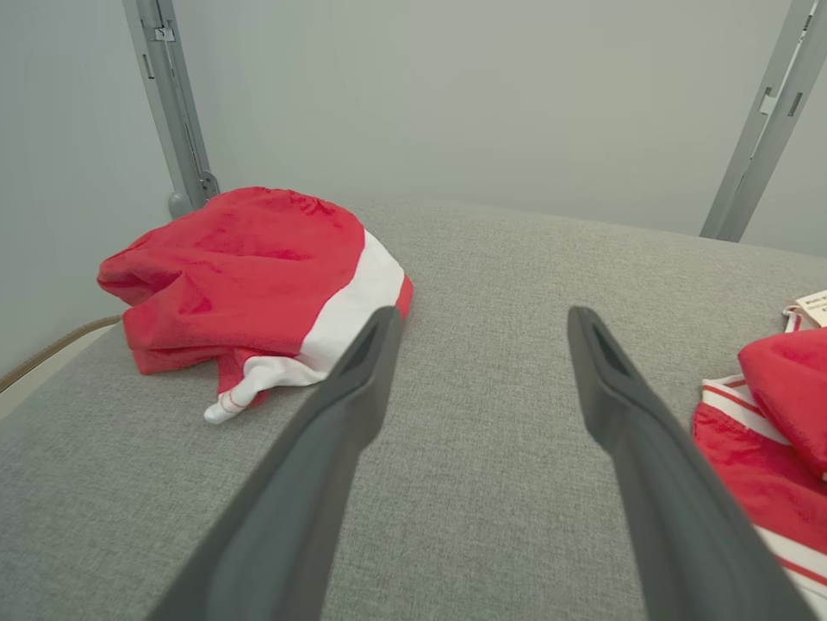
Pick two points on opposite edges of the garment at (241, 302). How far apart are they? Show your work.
Real size ≈ 18.0 cm
Edges: (134, 359), (371, 234)
Apparent size = sqrt((371 - 134)^2 + (359 - 234)^2) = 268 px
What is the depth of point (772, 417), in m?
0.21
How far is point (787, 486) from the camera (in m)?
0.19
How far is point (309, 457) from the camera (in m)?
0.07
